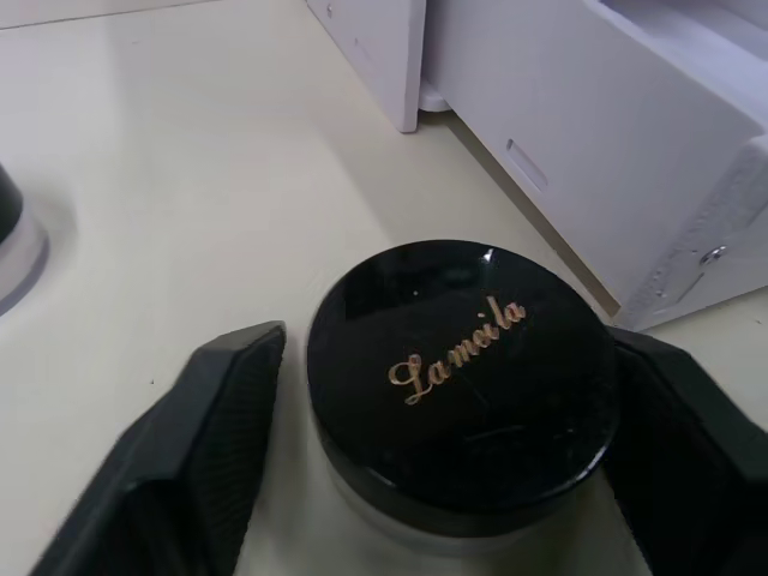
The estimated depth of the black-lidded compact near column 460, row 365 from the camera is 7.3 centimetres.
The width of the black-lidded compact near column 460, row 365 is 4.5 centimetres.
